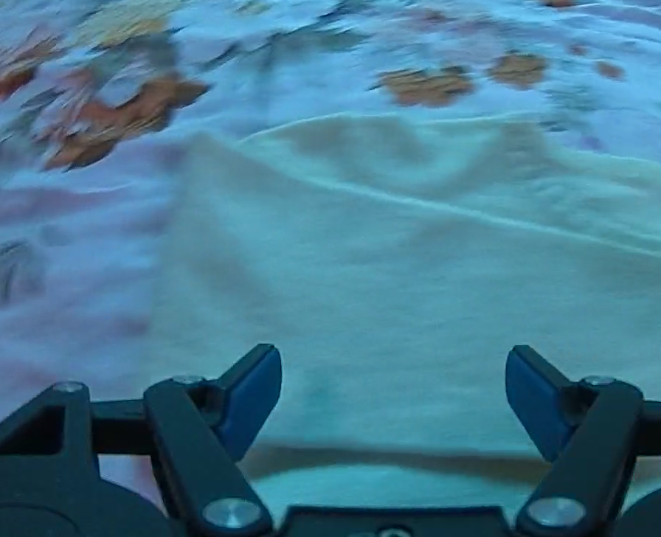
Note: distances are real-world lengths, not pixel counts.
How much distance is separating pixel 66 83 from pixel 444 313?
326 mm

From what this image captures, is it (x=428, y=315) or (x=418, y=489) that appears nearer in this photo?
(x=418, y=489)

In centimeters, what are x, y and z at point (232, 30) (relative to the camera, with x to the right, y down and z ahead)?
(-7.8, -17.6, 38.2)

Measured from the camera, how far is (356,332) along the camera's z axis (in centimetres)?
21.0

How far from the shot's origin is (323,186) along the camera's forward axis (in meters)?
0.26

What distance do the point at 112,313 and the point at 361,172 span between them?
0.14 metres

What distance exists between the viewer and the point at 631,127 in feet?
0.94

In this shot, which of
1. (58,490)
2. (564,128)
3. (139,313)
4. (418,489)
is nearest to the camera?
(58,490)

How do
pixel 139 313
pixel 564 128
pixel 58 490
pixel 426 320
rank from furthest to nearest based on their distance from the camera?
pixel 564 128, pixel 139 313, pixel 426 320, pixel 58 490

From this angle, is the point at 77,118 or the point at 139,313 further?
the point at 77,118

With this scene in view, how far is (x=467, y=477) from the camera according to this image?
0.17 metres

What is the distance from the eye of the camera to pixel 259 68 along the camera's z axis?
34.4cm

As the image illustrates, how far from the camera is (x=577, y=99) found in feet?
1.00

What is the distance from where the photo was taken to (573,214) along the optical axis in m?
0.24

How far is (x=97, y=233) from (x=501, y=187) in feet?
0.68

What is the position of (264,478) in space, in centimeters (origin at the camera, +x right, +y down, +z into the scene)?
(-2.4, 7.3, 18.1)

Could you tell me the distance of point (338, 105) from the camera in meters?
0.31

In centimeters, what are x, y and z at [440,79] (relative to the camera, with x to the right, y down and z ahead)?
(6.6, -11.7, 32.1)

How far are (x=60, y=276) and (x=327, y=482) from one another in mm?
167

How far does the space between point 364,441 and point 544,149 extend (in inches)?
7.17

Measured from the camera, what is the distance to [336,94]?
0.32 metres

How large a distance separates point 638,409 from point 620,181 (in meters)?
0.21

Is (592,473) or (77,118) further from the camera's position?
(77,118)
